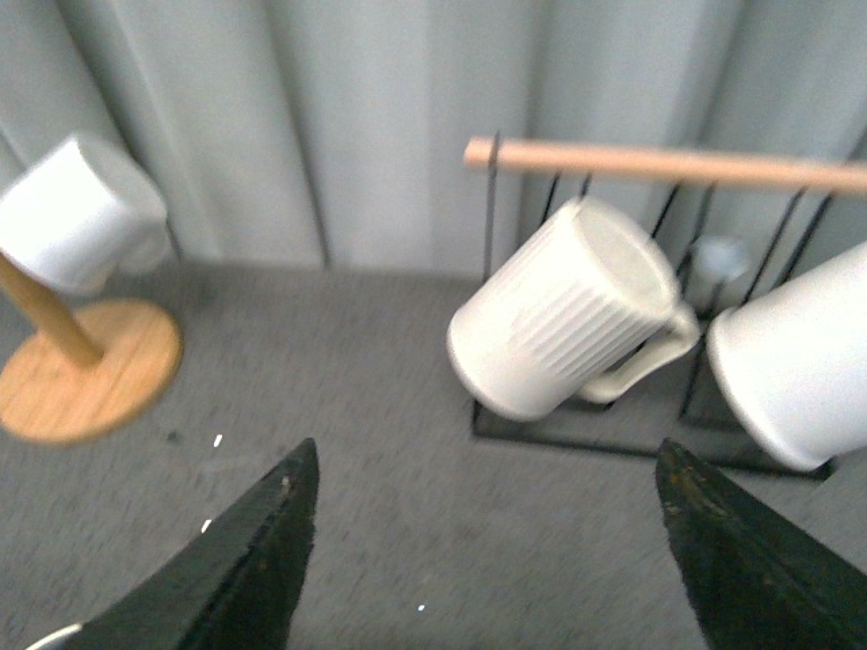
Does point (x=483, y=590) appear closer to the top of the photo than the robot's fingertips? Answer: No.
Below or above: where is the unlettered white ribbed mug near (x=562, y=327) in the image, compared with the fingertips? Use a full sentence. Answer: In the image, the unlettered white ribbed mug near (x=562, y=327) is above the fingertips.
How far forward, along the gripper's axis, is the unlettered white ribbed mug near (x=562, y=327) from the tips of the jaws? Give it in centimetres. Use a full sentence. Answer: The approach depth from the fingertips to the unlettered white ribbed mug near (x=562, y=327) is about 14.4 centimetres.
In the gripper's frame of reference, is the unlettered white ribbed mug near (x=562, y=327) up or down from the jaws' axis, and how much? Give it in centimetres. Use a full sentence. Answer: The TCP, moving up or down in the gripper's frame to center on the unlettered white ribbed mug near (x=562, y=327), needs to go 5.5 centimetres down.
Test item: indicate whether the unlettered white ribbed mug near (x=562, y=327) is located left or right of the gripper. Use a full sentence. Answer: The unlettered white ribbed mug near (x=562, y=327) lies to the gripper's right.
